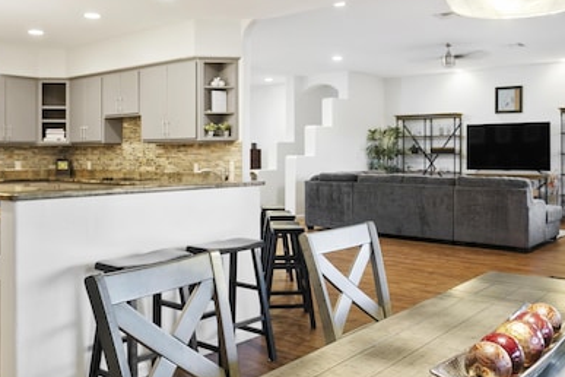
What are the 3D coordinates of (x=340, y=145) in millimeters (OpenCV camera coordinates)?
(1114, -821, 10960)

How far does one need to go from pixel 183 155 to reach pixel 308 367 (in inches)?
218

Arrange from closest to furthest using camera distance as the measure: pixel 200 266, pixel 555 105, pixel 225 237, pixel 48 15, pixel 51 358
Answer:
pixel 200 266
pixel 51 358
pixel 225 237
pixel 48 15
pixel 555 105

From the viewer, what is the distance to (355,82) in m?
11.1

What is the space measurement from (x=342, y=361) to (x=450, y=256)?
5.44 m

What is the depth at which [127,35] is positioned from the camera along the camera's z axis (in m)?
6.70

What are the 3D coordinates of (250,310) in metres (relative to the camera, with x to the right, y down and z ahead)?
(-0.21, 0.79, 3.70)

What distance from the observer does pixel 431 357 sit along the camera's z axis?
1.40m

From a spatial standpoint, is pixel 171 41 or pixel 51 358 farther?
pixel 171 41

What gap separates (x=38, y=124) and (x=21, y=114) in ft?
0.82

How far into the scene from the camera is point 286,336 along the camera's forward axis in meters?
3.65

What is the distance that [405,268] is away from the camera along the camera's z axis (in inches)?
229

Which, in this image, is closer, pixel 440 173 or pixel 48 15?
pixel 48 15

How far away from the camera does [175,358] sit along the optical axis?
136 cm

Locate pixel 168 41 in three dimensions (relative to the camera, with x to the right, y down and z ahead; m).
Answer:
(-1.24, -1.59, 6.26)

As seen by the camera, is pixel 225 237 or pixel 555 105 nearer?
pixel 225 237

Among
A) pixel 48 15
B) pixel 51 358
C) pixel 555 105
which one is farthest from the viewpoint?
pixel 555 105

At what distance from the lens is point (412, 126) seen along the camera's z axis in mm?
11557

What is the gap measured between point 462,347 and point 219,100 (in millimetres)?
4953

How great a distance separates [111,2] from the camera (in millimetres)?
5310

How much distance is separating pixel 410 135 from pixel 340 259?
5.70m

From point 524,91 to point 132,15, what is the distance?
730 cm

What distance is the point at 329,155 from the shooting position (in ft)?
35.3
